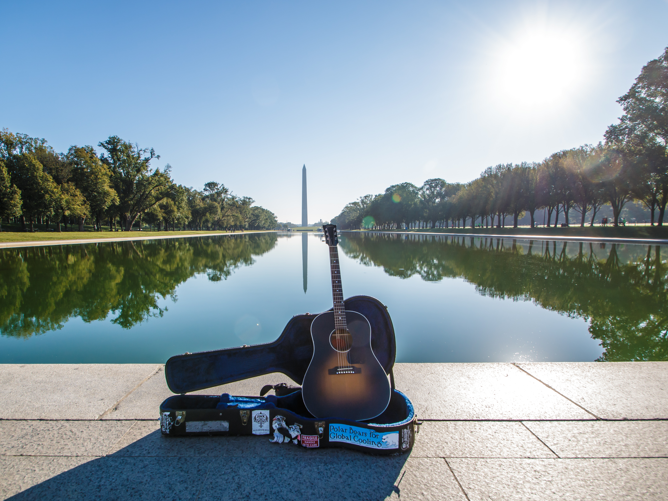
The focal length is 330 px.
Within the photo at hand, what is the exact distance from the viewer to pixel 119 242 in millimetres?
34339

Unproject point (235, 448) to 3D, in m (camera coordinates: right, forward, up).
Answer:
(-0.77, 2.45, -1.51)

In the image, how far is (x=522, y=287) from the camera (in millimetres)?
10963

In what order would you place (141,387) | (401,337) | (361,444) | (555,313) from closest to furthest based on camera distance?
1. (361,444)
2. (141,387)
3. (401,337)
4. (555,313)

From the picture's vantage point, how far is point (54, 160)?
48.0 m

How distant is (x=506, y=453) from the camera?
2.55m

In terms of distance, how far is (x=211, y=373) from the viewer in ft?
9.77

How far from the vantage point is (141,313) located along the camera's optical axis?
7269 millimetres

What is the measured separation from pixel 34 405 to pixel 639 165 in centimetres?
4592

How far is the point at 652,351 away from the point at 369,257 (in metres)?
15.7

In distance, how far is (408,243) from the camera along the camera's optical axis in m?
35.5

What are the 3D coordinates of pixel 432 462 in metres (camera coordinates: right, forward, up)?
(0.67, 2.40, -1.48)

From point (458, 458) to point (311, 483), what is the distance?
1.07m

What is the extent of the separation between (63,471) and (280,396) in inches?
64.6

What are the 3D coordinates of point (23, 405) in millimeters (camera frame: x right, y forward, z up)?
(-2883, 2757, -1442)

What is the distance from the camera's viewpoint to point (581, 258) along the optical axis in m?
19.0

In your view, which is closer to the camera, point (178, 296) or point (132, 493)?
point (132, 493)

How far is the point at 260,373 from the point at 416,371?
1.80 metres

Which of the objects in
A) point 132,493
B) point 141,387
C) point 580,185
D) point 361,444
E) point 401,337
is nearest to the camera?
point 132,493

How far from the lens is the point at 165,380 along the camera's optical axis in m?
3.42

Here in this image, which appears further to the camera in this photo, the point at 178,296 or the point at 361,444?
the point at 178,296

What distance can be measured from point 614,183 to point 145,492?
50946 millimetres
